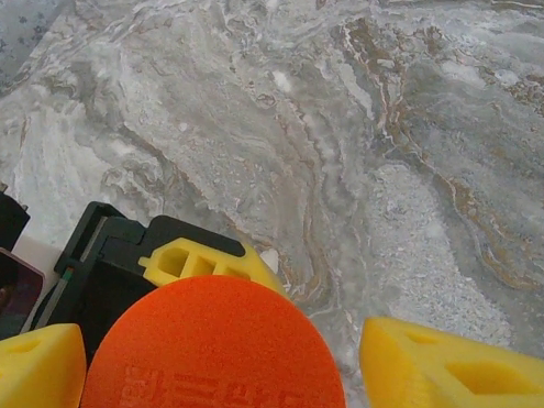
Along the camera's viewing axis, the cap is 3 inches out.
